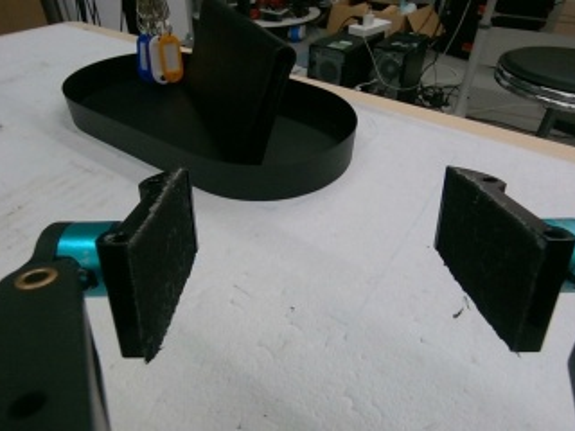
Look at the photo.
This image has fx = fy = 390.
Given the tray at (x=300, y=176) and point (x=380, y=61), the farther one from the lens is point (x=380, y=61).
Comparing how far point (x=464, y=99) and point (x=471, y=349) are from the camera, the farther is point (x=464, y=99).
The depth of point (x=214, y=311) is 204 mm.
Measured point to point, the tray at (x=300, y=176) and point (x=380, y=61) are 1585 mm apart.
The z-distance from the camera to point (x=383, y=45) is 1670 mm.
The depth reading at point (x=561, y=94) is 823 mm.
